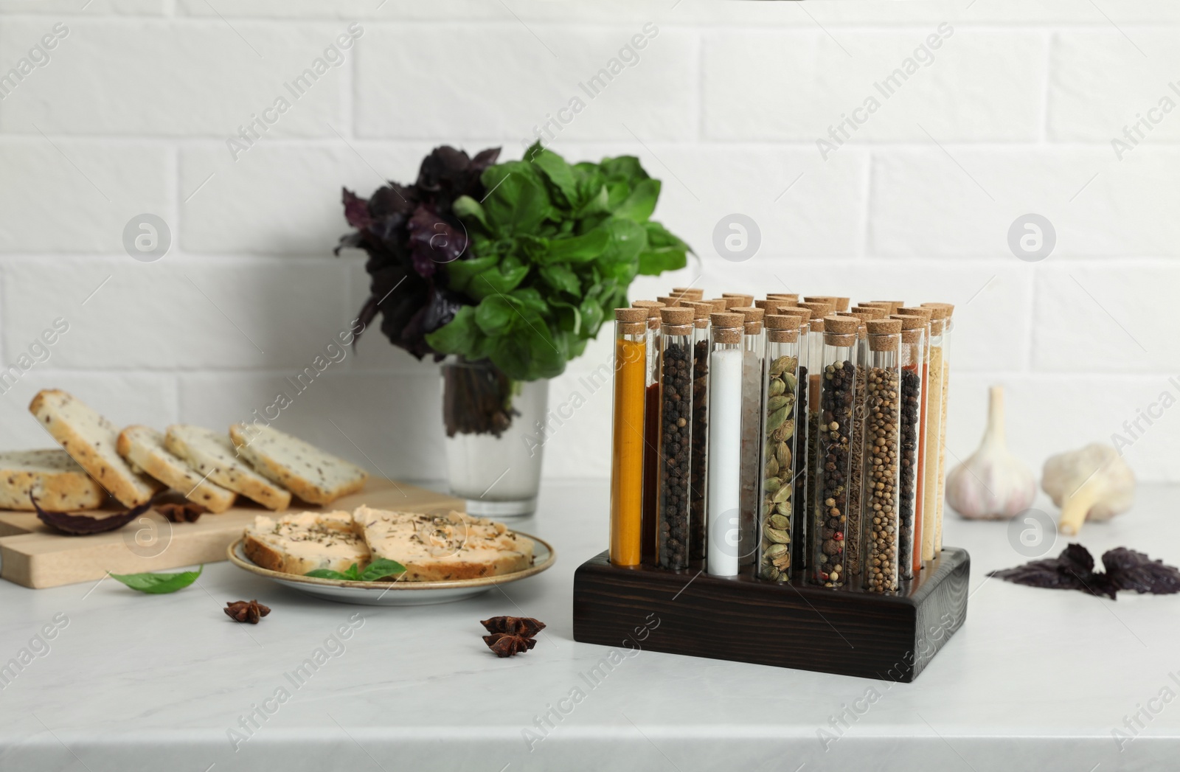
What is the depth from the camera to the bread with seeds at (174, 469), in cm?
192.7
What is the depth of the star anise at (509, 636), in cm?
170.3
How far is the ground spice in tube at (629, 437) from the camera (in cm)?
170.5
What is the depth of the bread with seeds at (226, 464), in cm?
194.4
